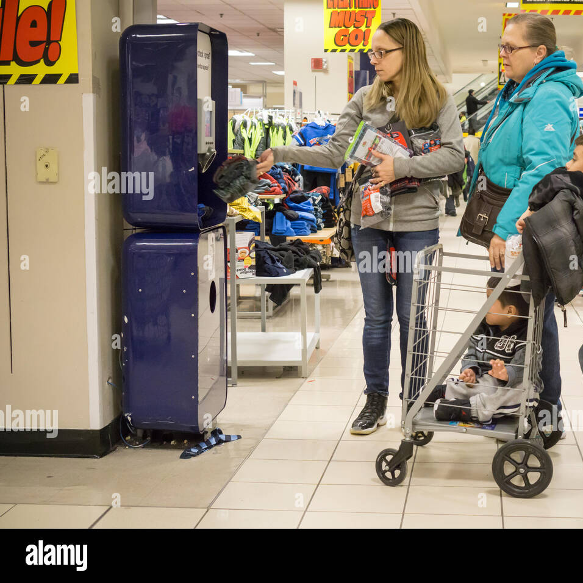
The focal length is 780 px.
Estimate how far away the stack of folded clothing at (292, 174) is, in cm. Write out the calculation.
Edge pixels: (276, 164), (303, 190)
Actual size ≈ 36.7 cm
Size in pixels = √((303 - 276)² + (190 - 164)²) = 37 px
Depth = focal length × actual size / size in pixels = 780 × 36.7 / 37 = 773.7 cm
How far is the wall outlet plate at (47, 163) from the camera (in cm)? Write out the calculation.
Edge pixels: (47, 147), (47, 183)
Actual size ≈ 14.3 cm
Size in pixels = 183 - 147 = 36 px
Depth = focal length × actual size / size in pixels = 780 × 14.3 / 36 = 309.8 cm
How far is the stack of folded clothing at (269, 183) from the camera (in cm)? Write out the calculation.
Edge pixels: (253, 189), (285, 189)
Actual size ≈ 27.2 cm
Size in pixels = 285 - 253 = 32 px
Depth = focal length × actual size / size in pixels = 780 × 27.2 / 32 = 663.0 cm
